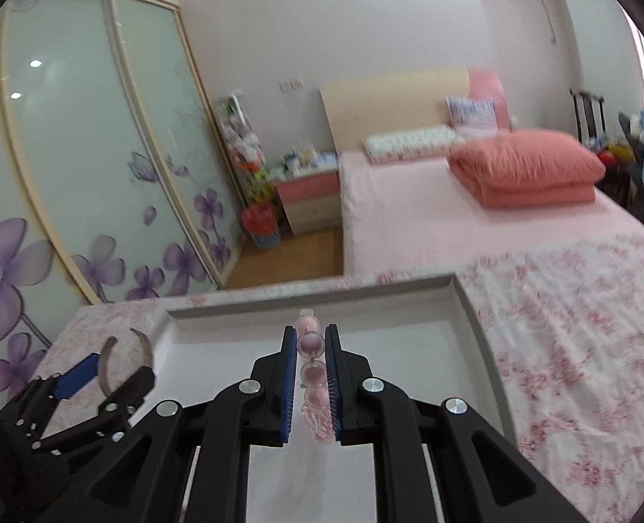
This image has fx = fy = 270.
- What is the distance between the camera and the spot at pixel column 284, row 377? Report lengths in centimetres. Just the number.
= 8
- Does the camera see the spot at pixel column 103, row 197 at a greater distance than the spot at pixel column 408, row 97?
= no
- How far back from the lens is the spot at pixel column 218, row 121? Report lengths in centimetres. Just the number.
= 183
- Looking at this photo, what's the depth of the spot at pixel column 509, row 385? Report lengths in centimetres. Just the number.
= 16
